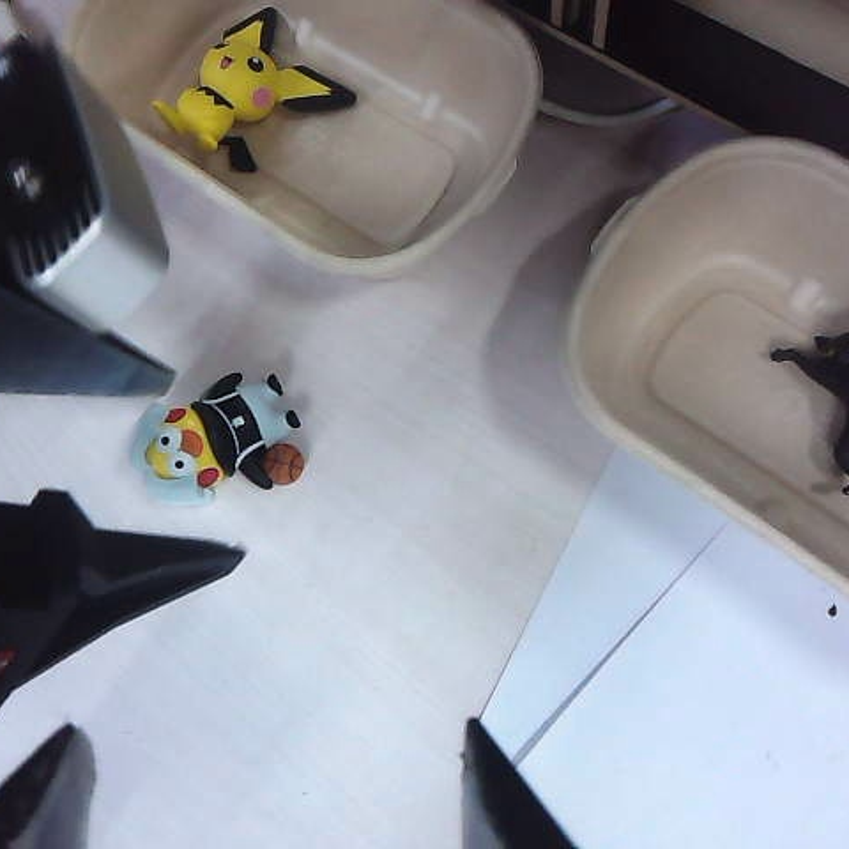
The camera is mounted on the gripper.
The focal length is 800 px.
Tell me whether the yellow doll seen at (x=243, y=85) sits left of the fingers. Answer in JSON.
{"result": true}
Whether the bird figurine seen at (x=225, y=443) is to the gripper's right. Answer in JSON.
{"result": false}
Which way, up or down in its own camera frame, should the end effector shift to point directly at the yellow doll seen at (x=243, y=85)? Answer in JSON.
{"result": "up"}
